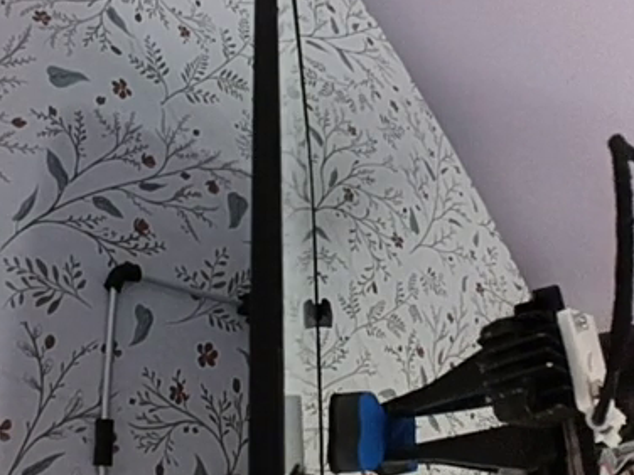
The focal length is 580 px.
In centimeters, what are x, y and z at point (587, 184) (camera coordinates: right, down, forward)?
(38.2, -7.0, 75.0)

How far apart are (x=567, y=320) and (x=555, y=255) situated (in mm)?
678

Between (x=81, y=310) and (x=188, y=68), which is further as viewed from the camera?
(x=188, y=68)

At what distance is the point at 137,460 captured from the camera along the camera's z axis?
29.7 cm

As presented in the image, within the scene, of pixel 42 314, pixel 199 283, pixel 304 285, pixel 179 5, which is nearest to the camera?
pixel 42 314

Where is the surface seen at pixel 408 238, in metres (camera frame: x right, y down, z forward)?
(0.096, 0.001, 0.597)

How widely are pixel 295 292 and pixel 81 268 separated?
0.172m

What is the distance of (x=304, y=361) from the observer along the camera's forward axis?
416 mm

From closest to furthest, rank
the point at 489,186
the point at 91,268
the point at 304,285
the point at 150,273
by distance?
the point at 91,268 < the point at 150,273 < the point at 304,285 < the point at 489,186

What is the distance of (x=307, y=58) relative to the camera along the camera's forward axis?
597 mm

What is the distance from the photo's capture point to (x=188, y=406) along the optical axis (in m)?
0.335

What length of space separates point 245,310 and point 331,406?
0.485 feet

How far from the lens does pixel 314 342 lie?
43.3cm

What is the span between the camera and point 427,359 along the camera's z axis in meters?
0.539

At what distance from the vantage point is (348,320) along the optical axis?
1.562 ft

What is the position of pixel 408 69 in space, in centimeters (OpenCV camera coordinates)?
(14.1, -25.1, 83.7)

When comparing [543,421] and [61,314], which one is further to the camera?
[61,314]

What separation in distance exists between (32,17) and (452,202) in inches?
20.90

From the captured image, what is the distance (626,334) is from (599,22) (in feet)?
2.144

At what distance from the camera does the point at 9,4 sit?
0.342 m

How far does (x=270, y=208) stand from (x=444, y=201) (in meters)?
0.612

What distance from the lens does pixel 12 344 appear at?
270 mm

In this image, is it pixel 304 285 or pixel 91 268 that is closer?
pixel 91 268
